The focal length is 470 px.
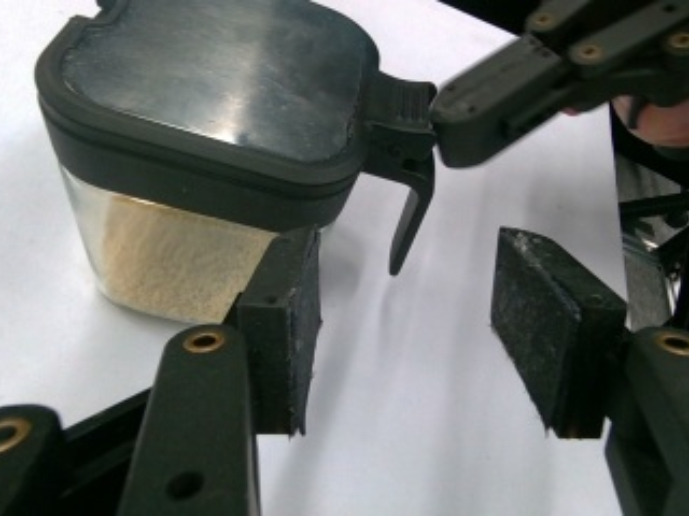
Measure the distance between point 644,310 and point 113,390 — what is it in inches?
50.69

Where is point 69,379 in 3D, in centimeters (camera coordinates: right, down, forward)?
(-8.5, 3.8, 14.6)

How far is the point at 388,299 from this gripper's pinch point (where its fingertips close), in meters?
0.08

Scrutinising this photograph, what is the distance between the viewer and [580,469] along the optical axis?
0.567 ft

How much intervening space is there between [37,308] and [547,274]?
156 mm

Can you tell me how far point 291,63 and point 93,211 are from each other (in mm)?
66

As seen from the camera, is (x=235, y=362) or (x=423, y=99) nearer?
(x=235, y=362)

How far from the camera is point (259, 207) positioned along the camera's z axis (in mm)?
113

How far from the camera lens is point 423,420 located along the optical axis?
0.551 feet

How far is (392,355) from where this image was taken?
179 mm

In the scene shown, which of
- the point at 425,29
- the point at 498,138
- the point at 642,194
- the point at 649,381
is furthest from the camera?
the point at 642,194

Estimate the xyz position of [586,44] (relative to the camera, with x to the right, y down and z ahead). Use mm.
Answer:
(68, -60, 127)

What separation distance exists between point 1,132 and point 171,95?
125 millimetres

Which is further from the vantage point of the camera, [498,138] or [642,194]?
[642,194]

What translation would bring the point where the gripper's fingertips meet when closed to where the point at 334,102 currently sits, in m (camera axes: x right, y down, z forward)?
(-0.017, -0.048, 0.013)

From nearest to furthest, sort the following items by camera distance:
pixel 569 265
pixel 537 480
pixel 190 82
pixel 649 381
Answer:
pixel 649 381
pixel 569 265
pixel 190 82
pixel 537 480

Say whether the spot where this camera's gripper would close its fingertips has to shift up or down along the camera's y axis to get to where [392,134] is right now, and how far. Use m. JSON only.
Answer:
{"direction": "up", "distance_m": 0.043}

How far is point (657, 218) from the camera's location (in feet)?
4.33

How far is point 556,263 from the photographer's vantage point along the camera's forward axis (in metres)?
0.09

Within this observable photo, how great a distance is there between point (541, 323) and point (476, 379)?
0.11 m

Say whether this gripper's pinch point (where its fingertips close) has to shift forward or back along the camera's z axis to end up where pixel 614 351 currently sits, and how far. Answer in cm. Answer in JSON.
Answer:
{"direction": "back", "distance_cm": 4.0}

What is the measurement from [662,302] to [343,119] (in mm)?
1337

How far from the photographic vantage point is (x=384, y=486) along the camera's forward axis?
0.499 ft

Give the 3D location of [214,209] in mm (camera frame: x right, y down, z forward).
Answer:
(-32, -12, 116)

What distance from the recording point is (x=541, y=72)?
0.13 m

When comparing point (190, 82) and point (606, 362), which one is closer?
point (606, 362)

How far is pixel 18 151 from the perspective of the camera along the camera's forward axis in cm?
18.6
